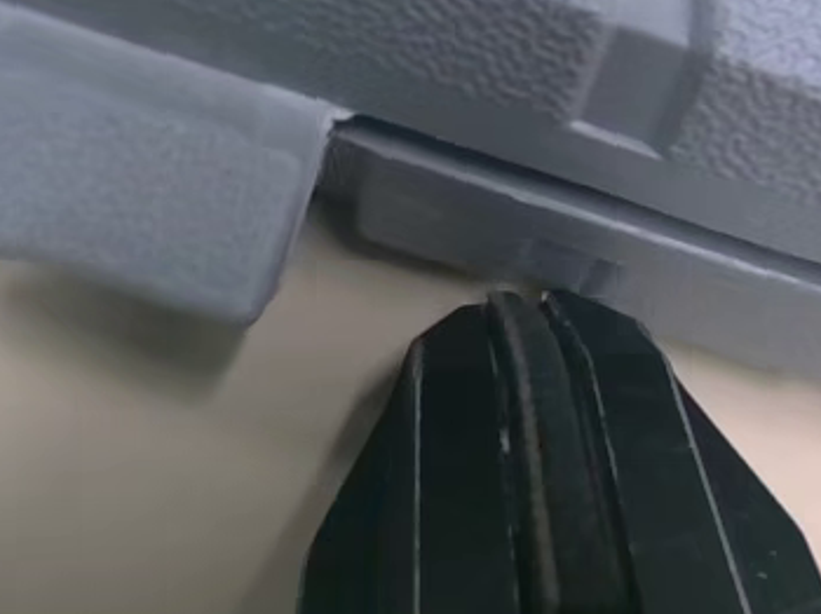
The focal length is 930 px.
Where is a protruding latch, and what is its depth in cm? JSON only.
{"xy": [80, 153], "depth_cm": 7.4}
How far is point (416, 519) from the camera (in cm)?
6.1
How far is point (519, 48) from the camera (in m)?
0.067
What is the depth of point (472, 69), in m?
0.070
